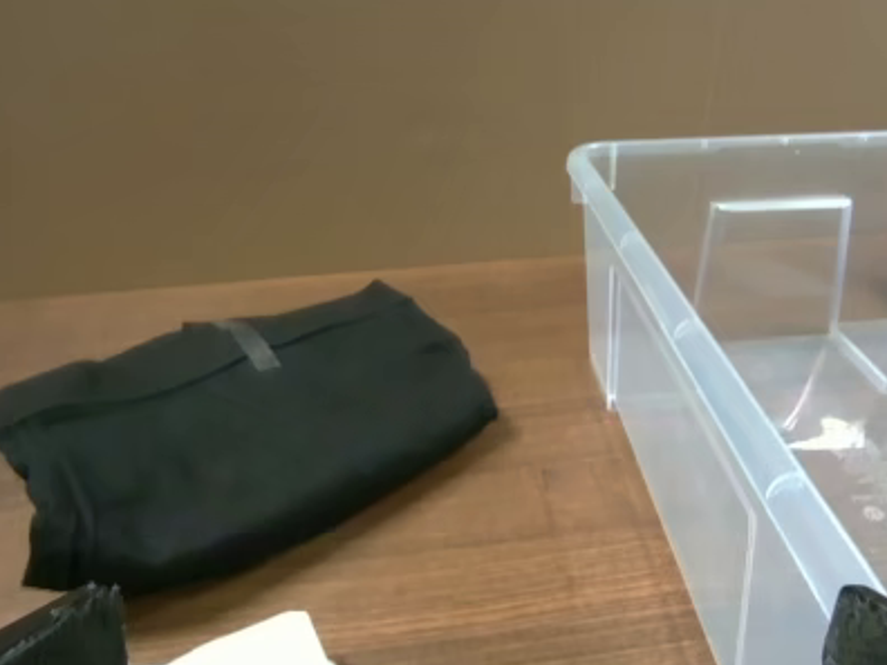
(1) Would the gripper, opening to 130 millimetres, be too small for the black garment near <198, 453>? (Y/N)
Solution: Y
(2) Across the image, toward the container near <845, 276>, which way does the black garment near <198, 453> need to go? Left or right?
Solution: right
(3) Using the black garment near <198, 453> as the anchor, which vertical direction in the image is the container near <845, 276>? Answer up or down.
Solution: up
